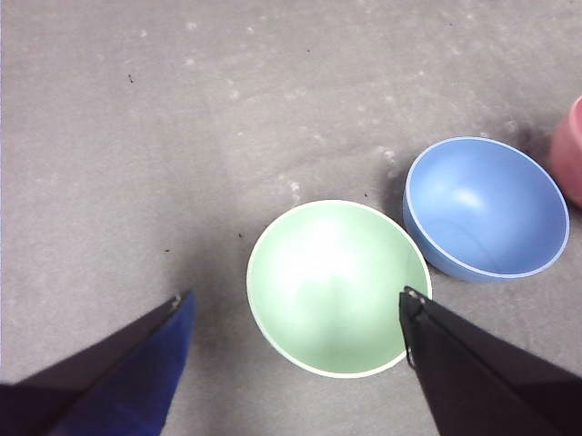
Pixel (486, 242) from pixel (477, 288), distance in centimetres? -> It comes to 4.8 centimeters.
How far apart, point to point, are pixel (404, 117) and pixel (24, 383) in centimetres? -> I'd say 50.5 centimeters.
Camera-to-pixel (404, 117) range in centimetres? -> Depth: 51.6 centimeters.
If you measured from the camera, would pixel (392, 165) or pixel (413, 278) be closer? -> Pixel (413, 278) is the nearer one.
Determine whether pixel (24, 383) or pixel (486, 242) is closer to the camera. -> Pixel (24, 383) is the nearer one.
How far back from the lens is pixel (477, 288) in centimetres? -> Close to 41.4 centimeters.
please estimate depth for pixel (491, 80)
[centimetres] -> 55.6 centimeters, roughly.
